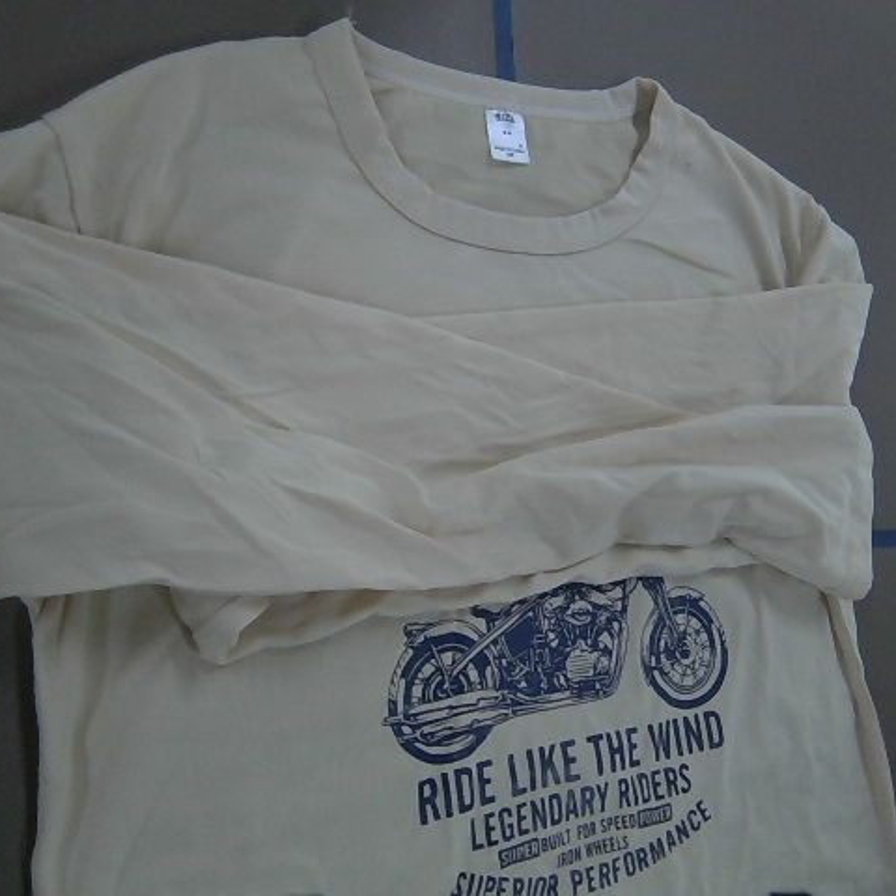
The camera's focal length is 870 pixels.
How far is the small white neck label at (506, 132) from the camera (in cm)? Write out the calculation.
Physical size ≈ 2.5 cm
Endpoints: (503, 110), (511, 162)
Apparent size = sqrt((511 - 503)^2 + (162 - 110)^2) = 53 px
Depth = focal length * physical size / apparent size = 870 * 2.5 / 53 = 41.0 cm
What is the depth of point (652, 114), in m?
0.441
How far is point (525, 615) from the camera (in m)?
0.373
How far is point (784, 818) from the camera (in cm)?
42.0
